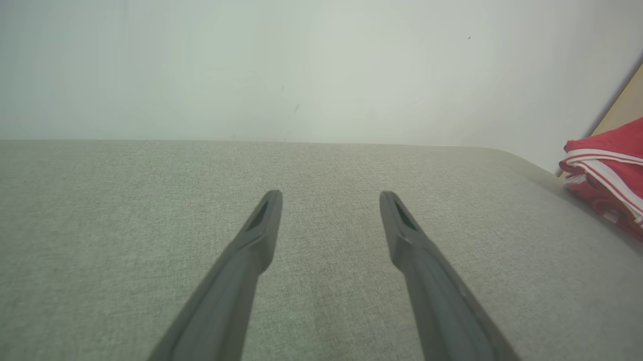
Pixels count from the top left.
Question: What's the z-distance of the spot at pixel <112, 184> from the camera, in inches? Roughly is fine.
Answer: 7 inches

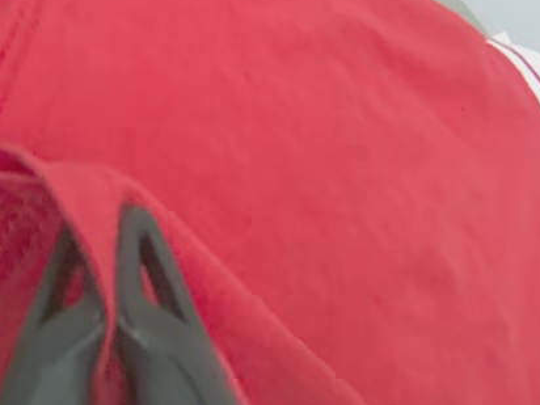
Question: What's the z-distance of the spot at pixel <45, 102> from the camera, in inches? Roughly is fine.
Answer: 5 inches

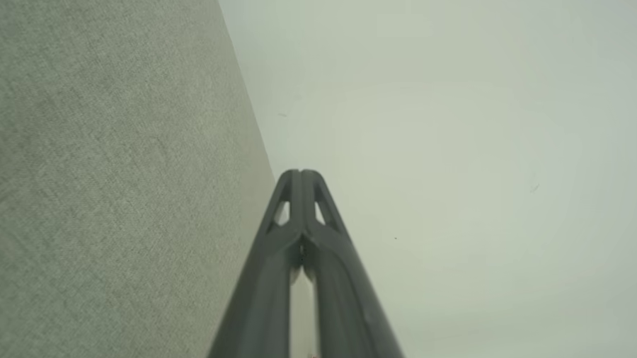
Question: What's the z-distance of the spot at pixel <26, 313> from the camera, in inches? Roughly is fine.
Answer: 5 inches

